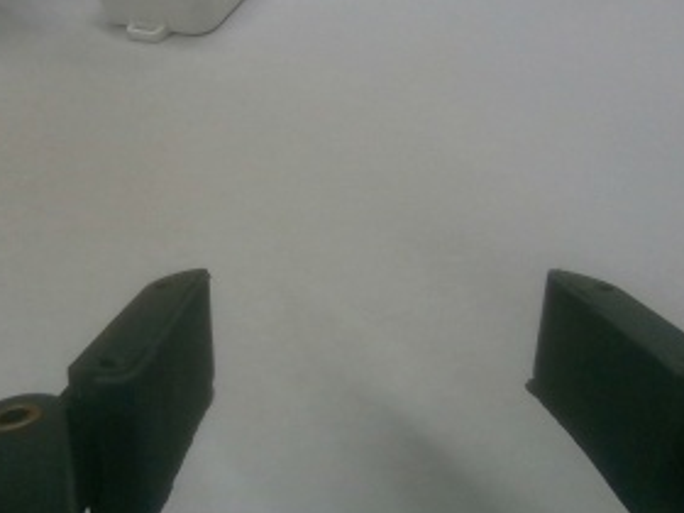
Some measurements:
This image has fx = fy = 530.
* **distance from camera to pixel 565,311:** 0.091 m
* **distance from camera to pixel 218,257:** 0.188 m
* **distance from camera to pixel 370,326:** 0.168 m
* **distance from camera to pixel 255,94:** 0.243 m
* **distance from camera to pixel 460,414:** 0.150 m
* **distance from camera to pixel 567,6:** 0.269 m
